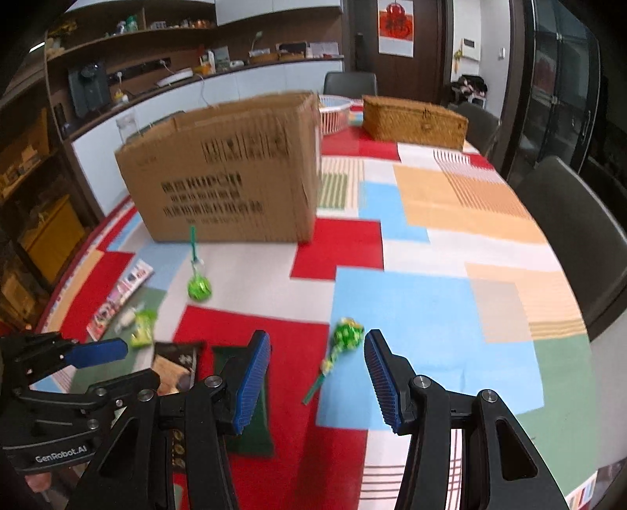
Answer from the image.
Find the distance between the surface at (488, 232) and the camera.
28.2 centimetres
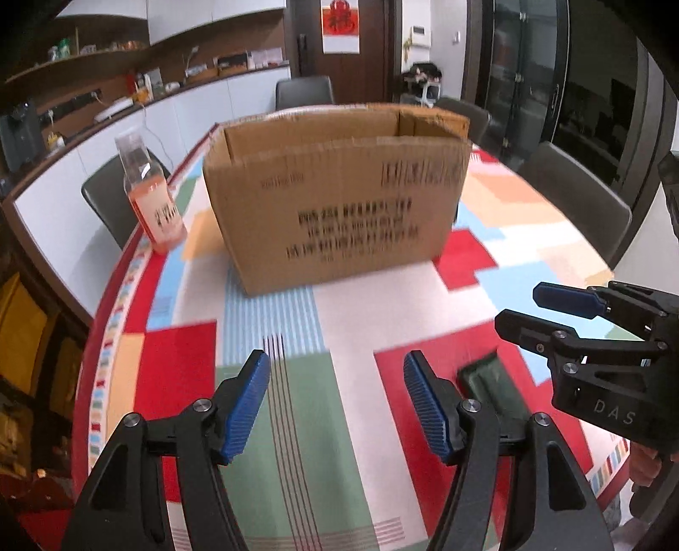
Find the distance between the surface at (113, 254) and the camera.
80.4 centimetres
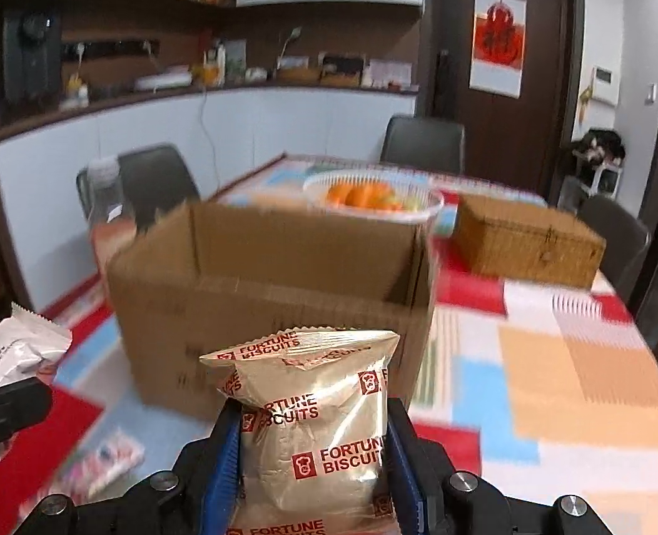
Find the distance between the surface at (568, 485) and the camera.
25.5 centimetres
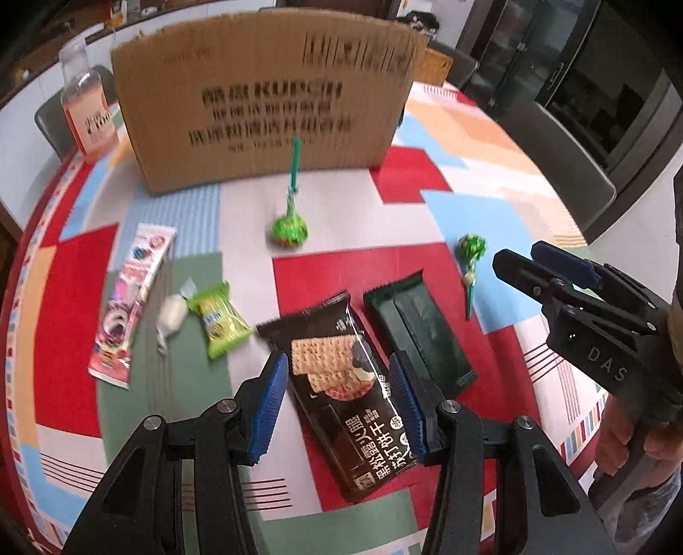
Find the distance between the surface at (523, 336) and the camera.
19.3 centimetres
